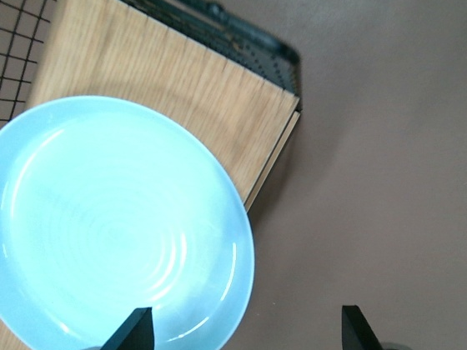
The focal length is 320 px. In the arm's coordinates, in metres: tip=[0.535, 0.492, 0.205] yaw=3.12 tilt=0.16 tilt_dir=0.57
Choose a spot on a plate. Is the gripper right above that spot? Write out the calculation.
Plate: at (123, 217)
Going straight down, the gripper lands at: (255, 289)
Gap right in the image: about -0.087 m
Gap up in the image: about 0.037 m
Image right, in the arm's axes = (cos(yaw), sin(yaw)) = (cos(3.12), sin(3.12)) = (-1.000, 0.022)
Image up, in the arm's axes = (-sin(yaw), cos(yaw)) = (-0.022, -1.000)
Move = gap right * image right + gap up * image up = -0.087 * (-1.000, 0.022) + 0.037 * (-0.022, -1.000) = (0.086, -0.039) m
Target = tip + move = (0.535, 0.492) + (0.086, -0.039) = (0.621, 0.453) m
Distance to move = sqrt(0.086^2 + (-0.039)^2) = 0.094 m
Lined up (within 0.02 m)? 0.094 >= 0.02, so no
